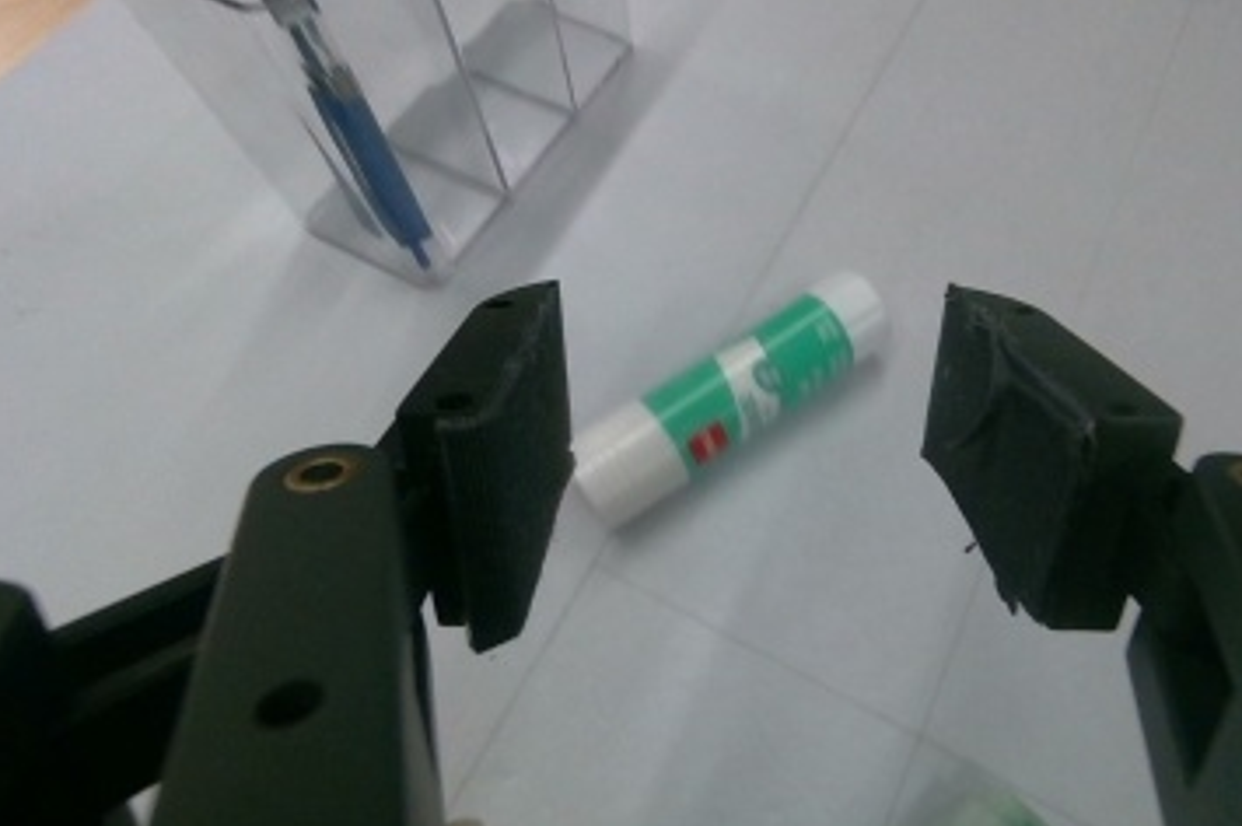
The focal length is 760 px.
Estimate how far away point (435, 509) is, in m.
0.083
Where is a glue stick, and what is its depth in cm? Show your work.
Location: (736, 397)
Edge pixels: (582, 491), (881, 302)
Size in the image = sqrt((881 - 582)^2 + (491 - 302)^2) = 354 px
True size: about 9.5 cm
Distance = focal length * true size / size in the image = 760 * 9.5 / 354 = 20.4 cm
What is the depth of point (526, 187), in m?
0.258
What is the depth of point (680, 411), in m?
0.196
